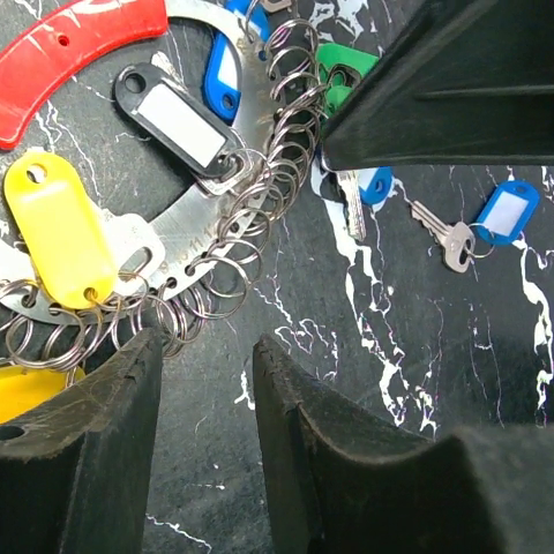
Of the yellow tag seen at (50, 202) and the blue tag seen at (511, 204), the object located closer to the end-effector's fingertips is the yellow tag.
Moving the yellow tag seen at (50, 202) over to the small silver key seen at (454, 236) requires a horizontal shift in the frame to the right.
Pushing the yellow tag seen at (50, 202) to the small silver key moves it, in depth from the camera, farther
